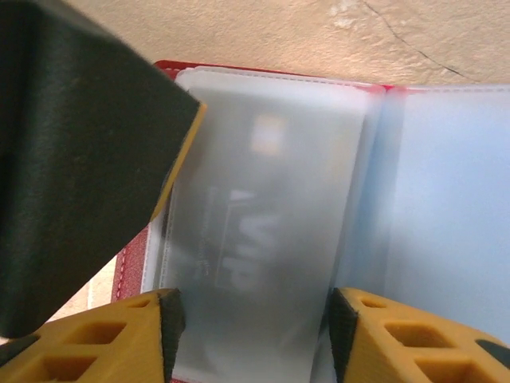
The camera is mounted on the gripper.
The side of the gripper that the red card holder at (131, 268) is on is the left.
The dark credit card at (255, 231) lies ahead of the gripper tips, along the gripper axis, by 10 mm.
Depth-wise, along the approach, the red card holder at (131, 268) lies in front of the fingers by 13 mm.
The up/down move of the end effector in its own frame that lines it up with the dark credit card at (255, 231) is 18 mm up.
